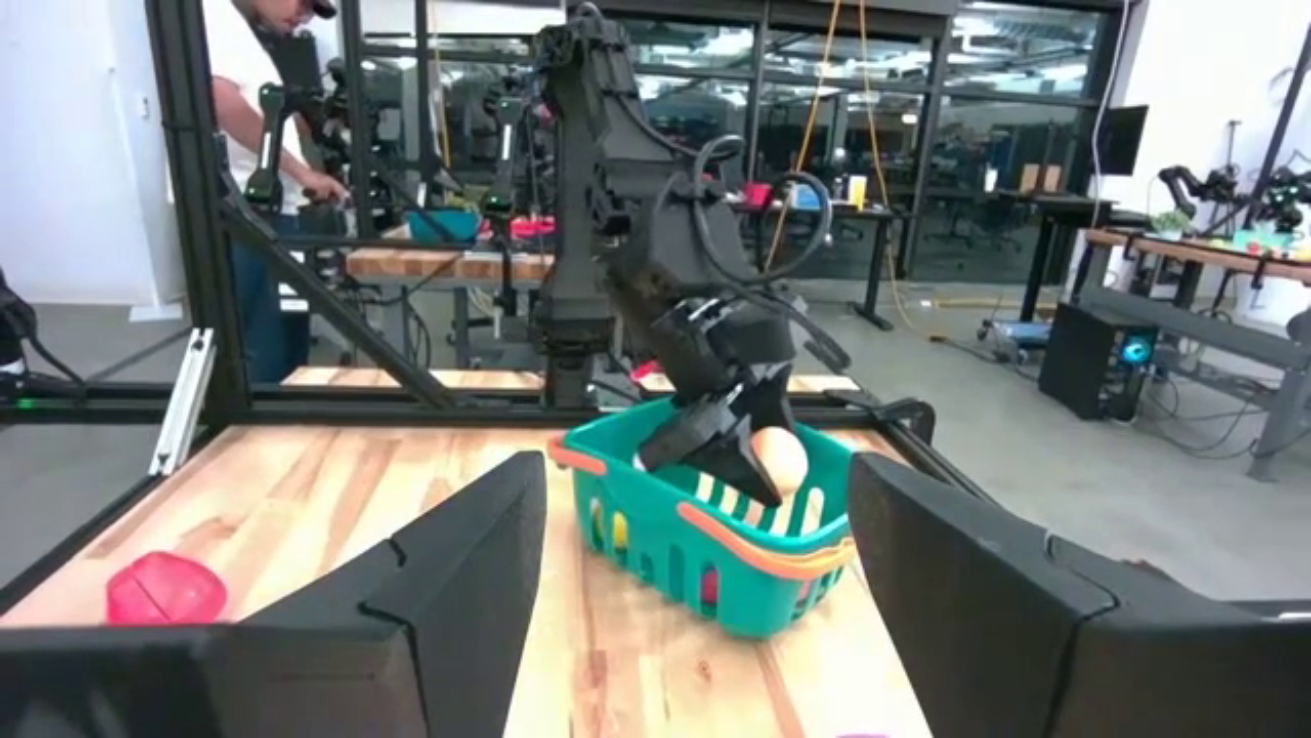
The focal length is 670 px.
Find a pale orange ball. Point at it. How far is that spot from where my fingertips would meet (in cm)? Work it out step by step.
Where the fingertips would meet: pixel (721, 479), depth ≈ 10.9 cm
Pale orange ball: pixel (781, 452), depth ≈ 48.6 cm
Ahead = object depth - fingertip depth = 48.6 - 10.9 = 37.7 cm
Right of the fingertips ≈ 8.0 cm
Down from the fingertips ≈ 4.4 cm
Straight-line distance = √(ahead² + right² + down²) = √(37.7² + 8.0² + 4.4²) = 38.8 cm
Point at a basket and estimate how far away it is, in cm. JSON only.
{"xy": [734, 564], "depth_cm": 42.0}
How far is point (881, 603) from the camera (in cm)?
9.6
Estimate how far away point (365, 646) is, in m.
0.049
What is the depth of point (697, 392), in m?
0.472
